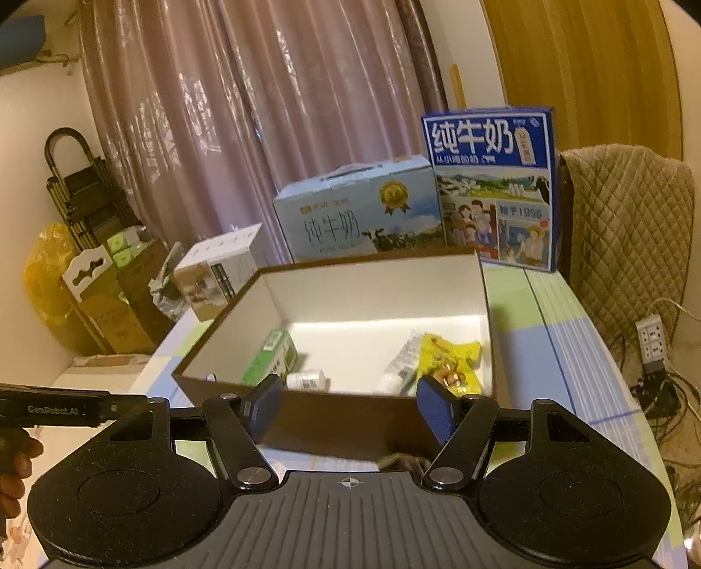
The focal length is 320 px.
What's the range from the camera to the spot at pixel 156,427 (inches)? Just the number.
2.6
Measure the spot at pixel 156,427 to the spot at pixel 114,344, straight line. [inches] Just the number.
56.7
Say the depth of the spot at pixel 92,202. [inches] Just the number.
52.6
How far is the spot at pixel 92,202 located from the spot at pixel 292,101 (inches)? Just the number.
48.5
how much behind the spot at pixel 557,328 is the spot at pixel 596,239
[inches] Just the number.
5.0
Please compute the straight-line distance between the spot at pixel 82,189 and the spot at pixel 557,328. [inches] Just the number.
81.4
